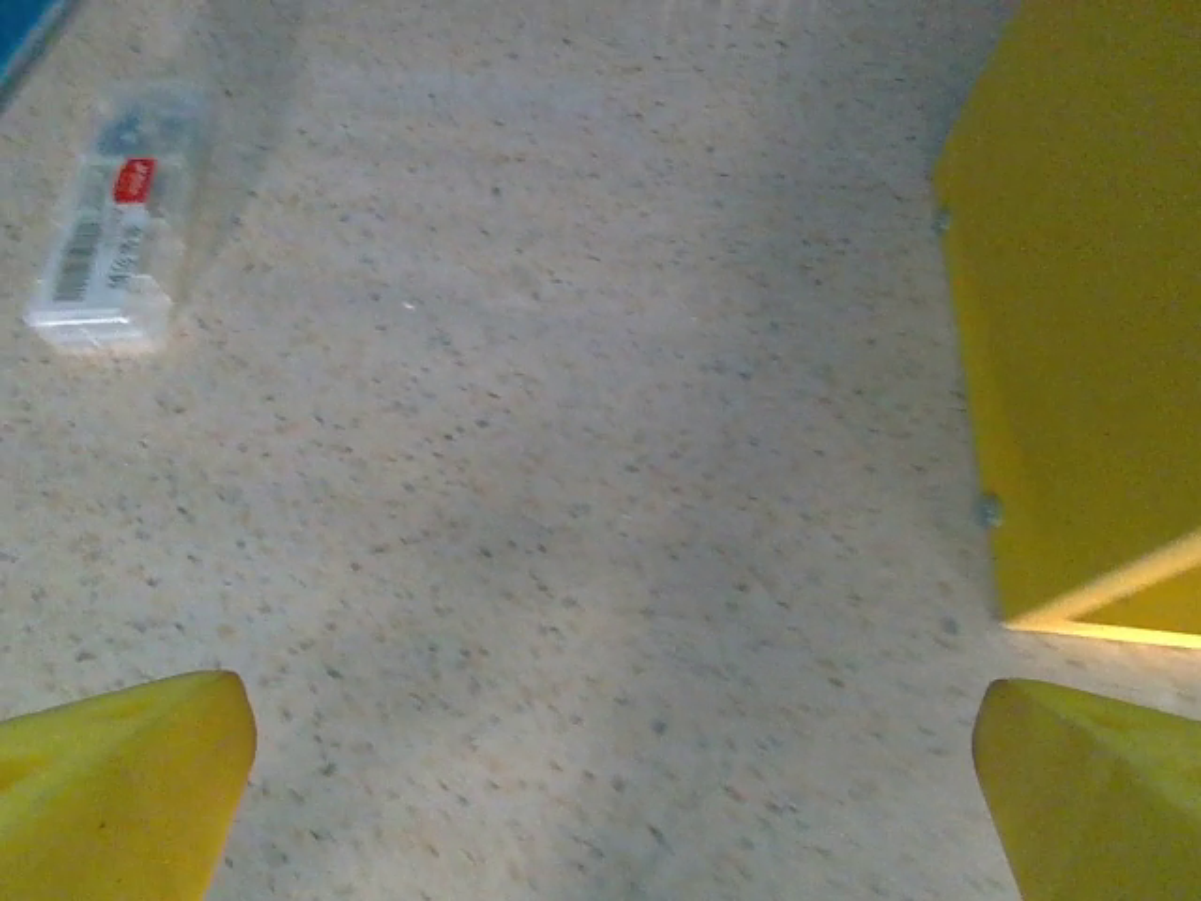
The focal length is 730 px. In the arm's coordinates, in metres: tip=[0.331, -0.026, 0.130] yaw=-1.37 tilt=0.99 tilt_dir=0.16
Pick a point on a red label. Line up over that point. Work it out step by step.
Red label: pixel (136, 177)
Going straight down, the gripper lands at: (584, 792)
Gap right in the image ≈ -0.175 m
Gap up in the image ≈ 0.207 m
Image right, in the arm's axes = (cos(yaw), sin(yaw)) = (cos(-1.37), sin(-1.37)) = (0.199, -0.980)
Image up, in the arm's axes = (-sin(yaw), cos(yaw)) = (0.980, 0.199)
Move = gap right × image right + gap up × image up = -0.175 × (0.199, -0.980) + 0.207 × (0.980, 0.199) = (0.168, 0.213) m
New position = tip + move = (0.331, -0.026) + (0.168, 0.213) = (0.499, 0.187) m
Distance to move = √(0.168² + 0.213²) = 0.271 m
Lined up before the move (within 0.02 m)? 0.271 ≥ 0.02, so no
